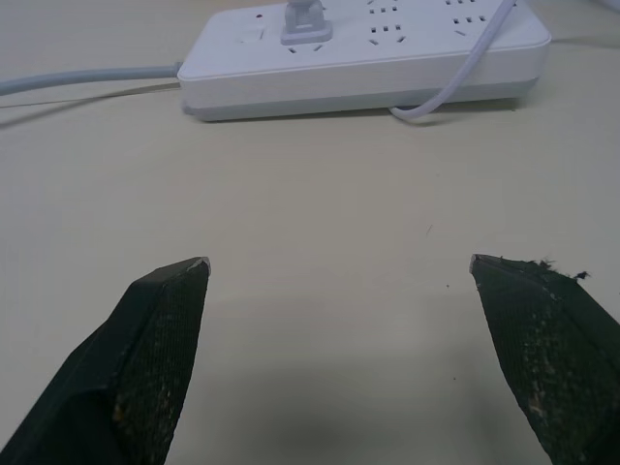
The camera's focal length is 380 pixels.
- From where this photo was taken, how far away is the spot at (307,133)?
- ~0.206 meters
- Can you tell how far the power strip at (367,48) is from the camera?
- ~0.193 meters
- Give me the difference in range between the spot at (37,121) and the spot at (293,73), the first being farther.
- ~0.051 meters
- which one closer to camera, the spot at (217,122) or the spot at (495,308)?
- The spot at (495,308)
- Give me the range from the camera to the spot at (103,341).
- ~0.062 meters
